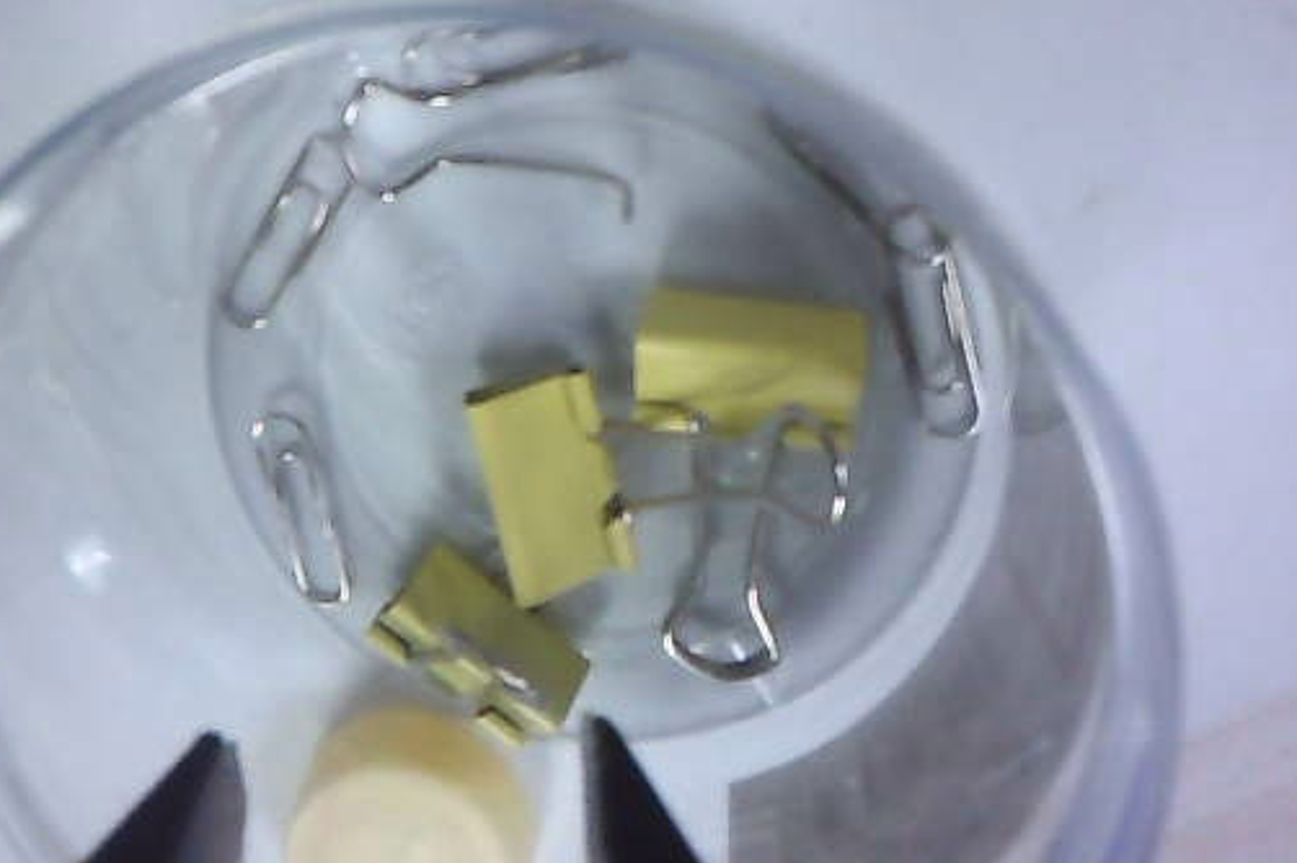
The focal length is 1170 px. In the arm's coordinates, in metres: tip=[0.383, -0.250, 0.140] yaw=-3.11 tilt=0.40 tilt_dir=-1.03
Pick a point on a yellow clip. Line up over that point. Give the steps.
Yellow clip: pixel (448, 623)
Where the gripper would land: (524, 555)
Offset right in the image ≈ -0.010 m
Offset up in the image ≈ -0.012 m
Image right, in the arm's axes = (cos(yaw), sin(yaw)) = (cos(-3.11), sin(-3.11)) = (-1.000, -0.032)
Image up, in the arm's axes = (-sin(yaw), cos(yaw)) = (0.032, -1.000)
Move = offset right × image right + offset up × image up = -0.010 × (-1.000, -0.032) + (-0.012) × (0.032, -1.000) = (0.010, 0.012) m
Target = tip + move = (0.383, -0.250) + (0.010, 0.012) = (0.393, -0.238) m
Distance to move = √(0.010² + 0.012²) = 0.016 m
Already lined up (within 0.02 m)? 0.016 < 0.02, so yes
